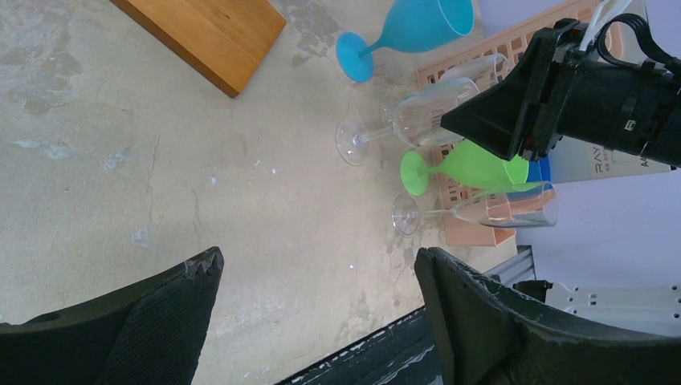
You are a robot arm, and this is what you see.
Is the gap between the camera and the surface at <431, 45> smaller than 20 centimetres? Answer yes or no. no
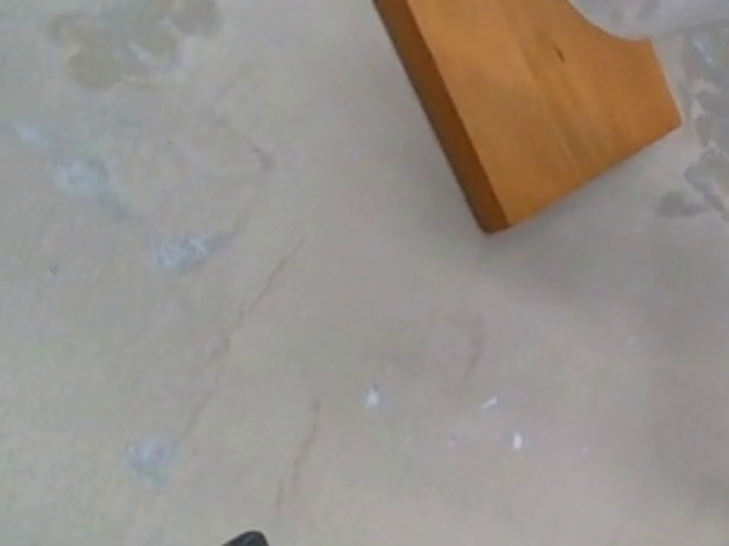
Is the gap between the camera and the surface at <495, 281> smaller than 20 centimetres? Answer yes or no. no
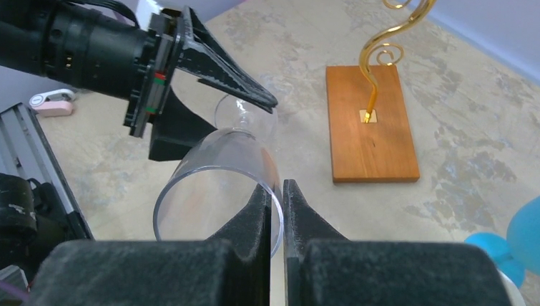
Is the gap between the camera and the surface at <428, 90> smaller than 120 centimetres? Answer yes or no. yes
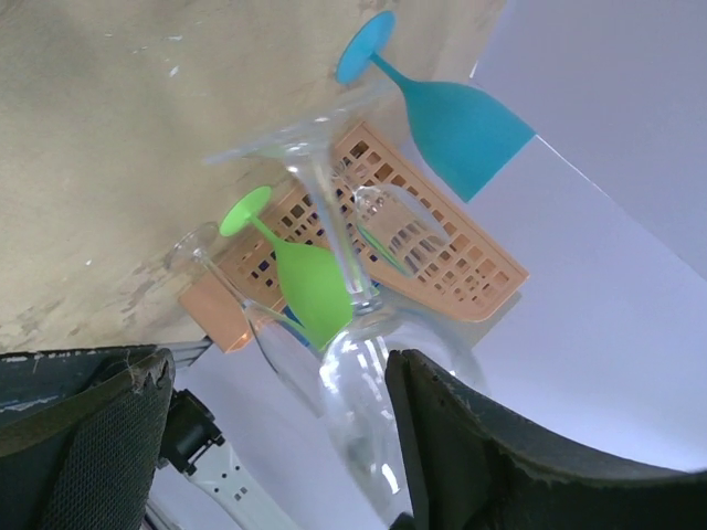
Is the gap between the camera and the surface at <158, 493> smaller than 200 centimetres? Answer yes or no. yes
